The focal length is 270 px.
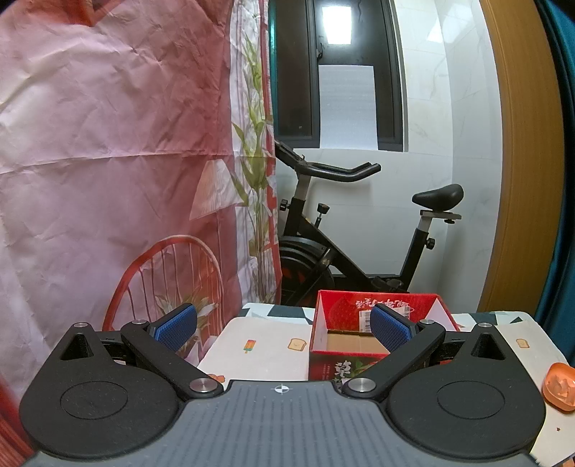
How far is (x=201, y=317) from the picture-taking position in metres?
0.565

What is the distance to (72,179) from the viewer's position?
9.00 inches

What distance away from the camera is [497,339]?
70mm

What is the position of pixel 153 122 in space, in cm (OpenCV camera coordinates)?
(-20.3, -19.1, 36.0)

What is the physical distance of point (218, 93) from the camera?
55.3 centimetres

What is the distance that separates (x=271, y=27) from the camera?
53.50 inches

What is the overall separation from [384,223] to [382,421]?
144.8 centimetres

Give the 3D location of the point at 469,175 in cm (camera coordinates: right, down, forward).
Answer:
(87.4, -31.3, 100.6)

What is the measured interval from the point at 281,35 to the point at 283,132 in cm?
70.3

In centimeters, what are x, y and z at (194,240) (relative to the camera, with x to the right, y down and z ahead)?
(-17.8, -0.4, 52.5)

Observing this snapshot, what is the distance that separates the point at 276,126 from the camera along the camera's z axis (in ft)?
5.048

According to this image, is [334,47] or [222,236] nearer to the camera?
[222,236]

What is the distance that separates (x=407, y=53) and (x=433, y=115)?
15.20 inches

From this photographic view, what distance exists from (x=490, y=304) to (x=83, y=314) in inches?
46.46

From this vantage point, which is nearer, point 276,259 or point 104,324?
point 104,324

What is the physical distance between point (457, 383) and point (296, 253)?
1180 millimetres

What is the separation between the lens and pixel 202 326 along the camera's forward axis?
57.5cm

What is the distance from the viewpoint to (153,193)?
0.386m

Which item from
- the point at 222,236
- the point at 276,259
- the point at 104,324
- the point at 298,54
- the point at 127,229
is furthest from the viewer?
the point at 298,54

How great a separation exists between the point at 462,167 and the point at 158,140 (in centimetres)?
132.6

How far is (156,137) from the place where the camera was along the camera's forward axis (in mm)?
374

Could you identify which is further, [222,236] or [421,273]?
[421,273]

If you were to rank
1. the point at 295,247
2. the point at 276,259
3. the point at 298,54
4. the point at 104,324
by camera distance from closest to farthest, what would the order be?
the point at 104,324 < the point at 276,259 < the point at 295,247 < the point at 298,54
